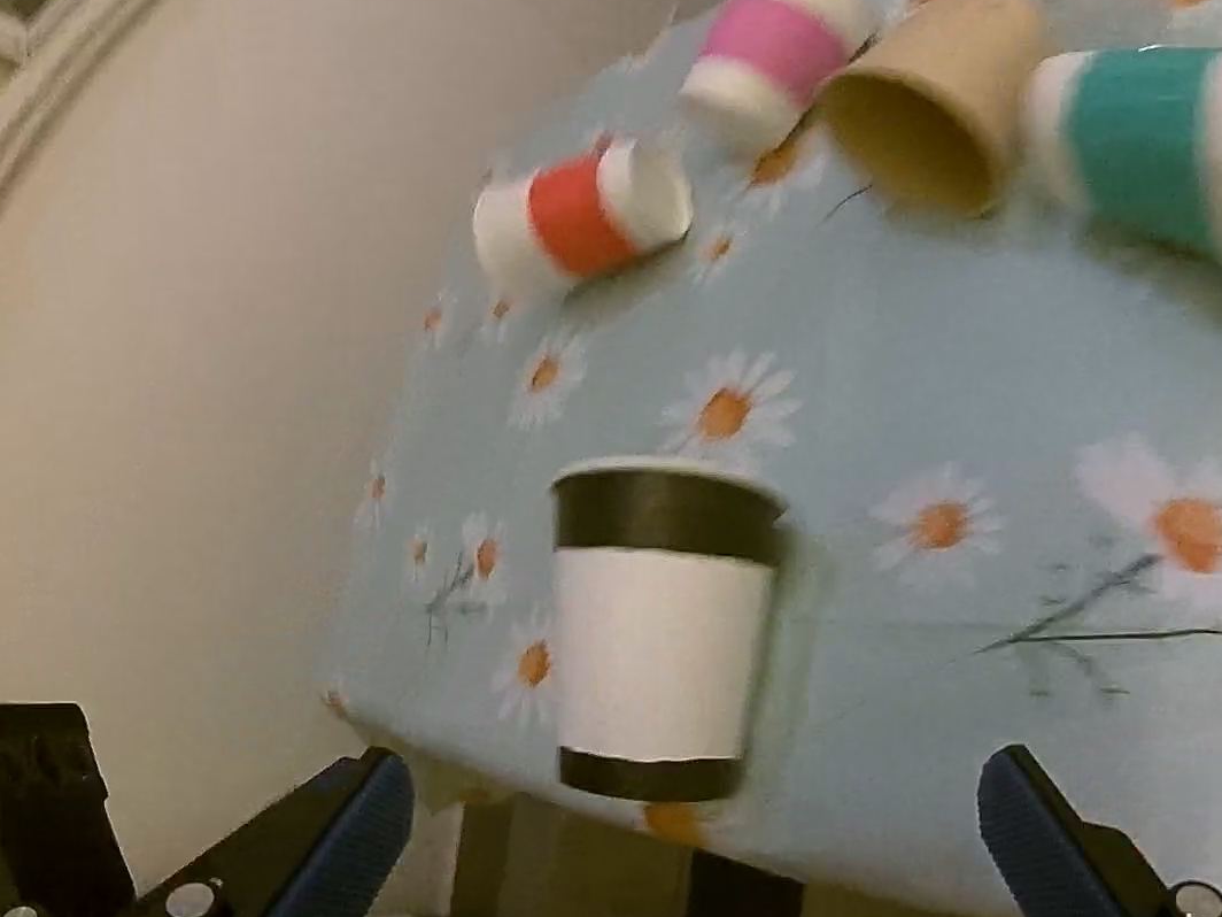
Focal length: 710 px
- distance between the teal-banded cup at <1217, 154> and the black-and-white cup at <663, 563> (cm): 18.0
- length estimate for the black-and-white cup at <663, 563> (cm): 9.3
